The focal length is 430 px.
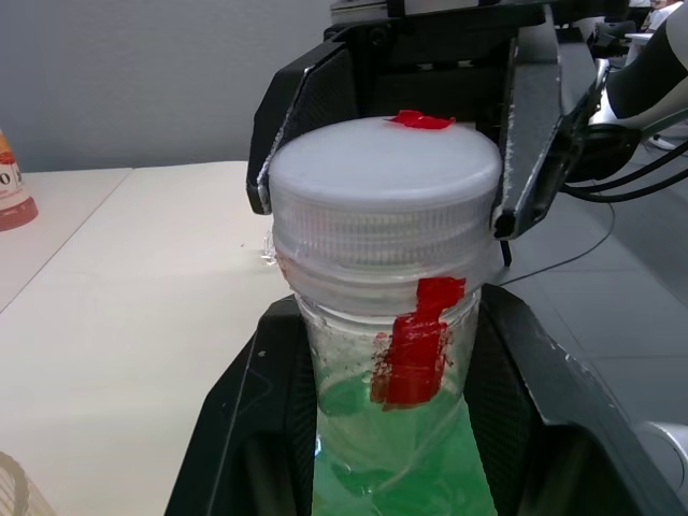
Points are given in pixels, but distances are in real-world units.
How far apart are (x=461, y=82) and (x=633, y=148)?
0.235 m

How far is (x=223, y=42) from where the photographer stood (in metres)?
0.571

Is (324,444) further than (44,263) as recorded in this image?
No

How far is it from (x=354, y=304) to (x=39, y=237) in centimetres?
49.6

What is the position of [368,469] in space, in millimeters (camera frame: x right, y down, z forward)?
(5, 43, 86)

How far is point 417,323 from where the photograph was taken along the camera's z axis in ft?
0.200

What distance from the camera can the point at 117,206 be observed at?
0.495 meters

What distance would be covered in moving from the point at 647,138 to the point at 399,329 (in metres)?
0.298

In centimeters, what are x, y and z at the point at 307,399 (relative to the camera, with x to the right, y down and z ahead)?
(-0.6, 2.3, 6.9)

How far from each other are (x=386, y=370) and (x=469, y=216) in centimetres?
2.7

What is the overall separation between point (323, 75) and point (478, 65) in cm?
4.3

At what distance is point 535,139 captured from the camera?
0.068 meters

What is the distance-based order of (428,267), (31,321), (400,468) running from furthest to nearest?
(31,321) > (400,468) > (428,267)

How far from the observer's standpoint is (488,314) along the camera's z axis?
0.070 meters

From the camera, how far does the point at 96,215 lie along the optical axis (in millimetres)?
477

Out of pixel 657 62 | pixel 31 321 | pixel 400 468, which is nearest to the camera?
pixel 400 468

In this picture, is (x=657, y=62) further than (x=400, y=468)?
Yes

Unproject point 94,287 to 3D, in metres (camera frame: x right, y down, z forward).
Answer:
(-0.215, 0.027, 0.363)

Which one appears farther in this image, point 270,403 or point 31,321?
point 31,321

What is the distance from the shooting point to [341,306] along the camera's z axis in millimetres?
62

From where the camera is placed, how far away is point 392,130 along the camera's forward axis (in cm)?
7.2

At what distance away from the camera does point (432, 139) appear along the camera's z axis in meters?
0.068
